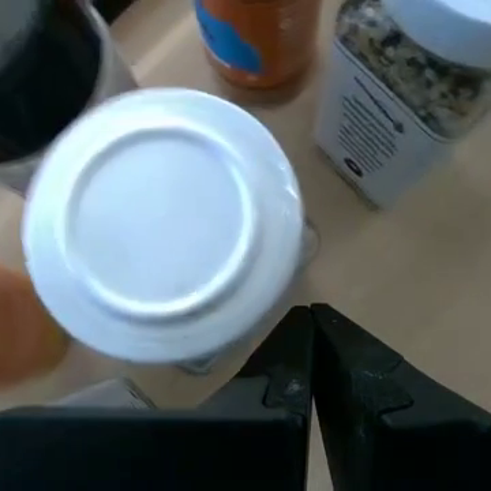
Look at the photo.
Question: width check, the white cap located at [162, 220] vs 26 mm: is it wider
Answer: Yep.

Question: Can you estimate how far the white cap located at [162, 220] is from the white-capped jar located at [430, 55]? Give it in mm.
Answer: 60 mm.

